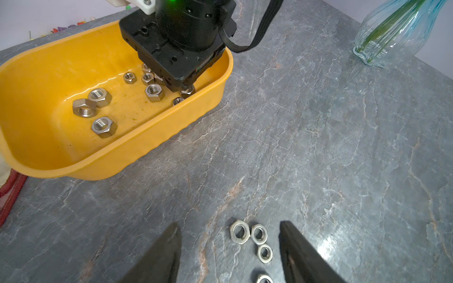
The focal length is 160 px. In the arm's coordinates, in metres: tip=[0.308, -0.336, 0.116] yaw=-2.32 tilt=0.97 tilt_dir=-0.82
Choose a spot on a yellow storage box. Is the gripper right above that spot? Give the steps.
Yellow storage box: pixel (61, 48)
Going straight down, the gripper lands at: (219, 230)
Error right in the picture ≈ -0.202 m
Error up in the picture ≈ 0.186 m
Picture right, in the arm's axes = (cos(yaw), sin(yaw)) = (cos(-2.32), sin(-2.32)) = (-0.681, -0.732)
Picture up, in the arm's axes = (-sin(yaw), cos(yaw)) = (0.732, -0.681)
Move = error right × picture right + error up × picture up = -0.202 × (-0.681, -0.732) + 0.186 × (0.732, -0.681) = (0.274, 0.021) m
Target = tip + move = (0.308, -0.336) + (0.274, 0.021) = (0.582, -0.315) m
Distance to move = √(0.274² + 0.021²) = 0.275 m
Lined up (within 0.02 m)? 0.275 ≥ 0.02, so no
